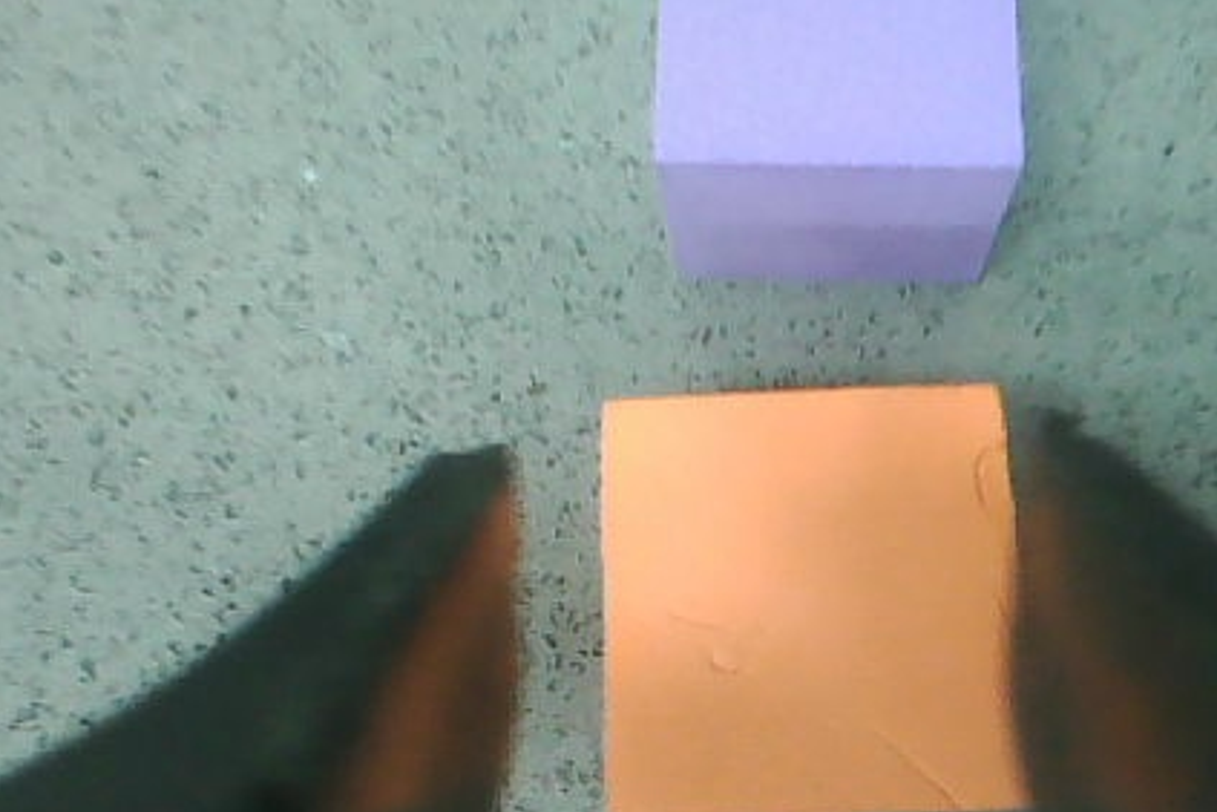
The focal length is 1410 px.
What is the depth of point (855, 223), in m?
0.254
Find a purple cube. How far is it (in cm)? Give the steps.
Position in the image: (838, 56)
Endpoints: (657, 60), (1019, 60)
Size in pixels = 1019 - 657 = 362 px
Actual size ≈ 6.1 cm
Depth = focal length · actual size / size in pixels = 1410 · 6.1 / 362 = 23.8 cm
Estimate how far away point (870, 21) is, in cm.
23.9
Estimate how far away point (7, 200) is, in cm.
29.8
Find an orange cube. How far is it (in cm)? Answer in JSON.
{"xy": [815, 600], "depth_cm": 20.9}
